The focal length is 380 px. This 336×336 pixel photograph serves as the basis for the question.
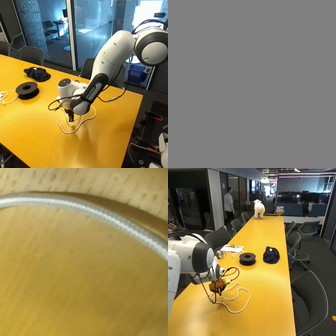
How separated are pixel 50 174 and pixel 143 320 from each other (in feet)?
0.293

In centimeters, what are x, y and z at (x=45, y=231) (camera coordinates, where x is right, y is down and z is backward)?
(-2.0, -1.0, -20.7)

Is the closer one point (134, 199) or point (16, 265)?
point (134, 199)

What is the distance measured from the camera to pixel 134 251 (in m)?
0.197

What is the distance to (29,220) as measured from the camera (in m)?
0.208

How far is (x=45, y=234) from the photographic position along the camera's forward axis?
207mm

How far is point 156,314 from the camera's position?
0.201 meters

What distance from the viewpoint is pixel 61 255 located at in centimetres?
20.7

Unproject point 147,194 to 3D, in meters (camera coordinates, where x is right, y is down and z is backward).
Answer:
(0.031, -0.028, -0.190)

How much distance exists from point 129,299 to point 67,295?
34 mm

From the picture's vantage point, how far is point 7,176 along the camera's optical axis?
20.6 centimetres

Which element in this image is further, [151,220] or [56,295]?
[56,295]

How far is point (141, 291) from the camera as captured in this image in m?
0.200

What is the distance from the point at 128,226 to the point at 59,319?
0.221 feet

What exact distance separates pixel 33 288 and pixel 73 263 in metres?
0.027

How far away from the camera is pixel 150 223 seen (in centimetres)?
19.2

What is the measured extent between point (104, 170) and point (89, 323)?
0.269 ft

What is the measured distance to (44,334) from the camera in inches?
8.64

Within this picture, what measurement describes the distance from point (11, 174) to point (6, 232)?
0.030 metres

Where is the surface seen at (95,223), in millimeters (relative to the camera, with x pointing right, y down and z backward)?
(6, -14, -199)
